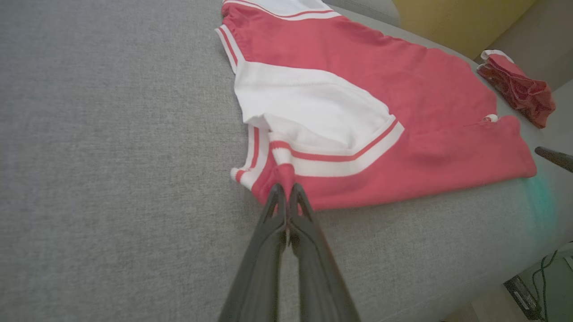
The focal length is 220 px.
Prompt: What's the depth of the garment at (403,89) in this frame (inches)?
Response: 10.2

Prompt: distance camera the surface at (367,97)
I need it in inches.
Response: 7.8

Prompt: What's the depth of the surface at (273,121) in this frame (inches)?
Response: 4.9

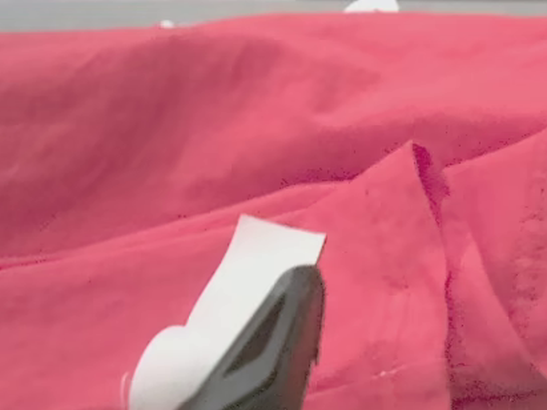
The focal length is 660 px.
Prompt: What's the depth of the surface at (443,254) in this frame (inches)?
Response: 5.8

Prompt: distance camera the surface at (192,362)
I need it in inches.
Response: 6.1

Prompt: What's the depth of the surface at (284,83) in this frame (inches)?
Response: 8.3

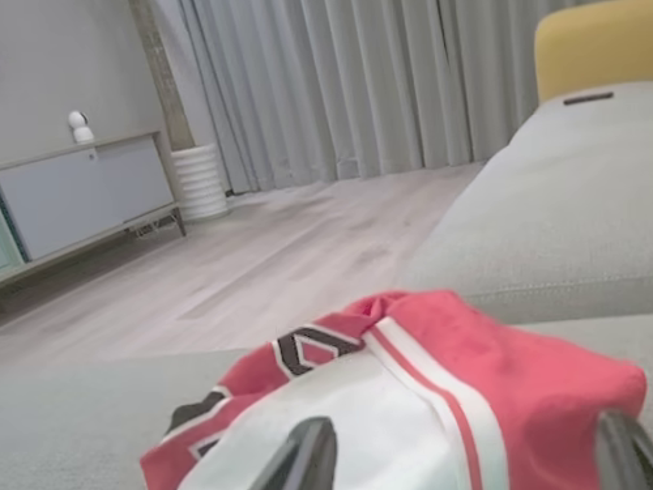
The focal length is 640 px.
Prompt: What's the depth of the surface at (465,4) in this frame (inches)?
Response: 147.0

Prompt: distance camera the surface at (401,47)
I need it in inches.
Response: 154.5

Prompt: What's the depth of the surface at (282,261) in this frame (inches)?
Response: 97.2

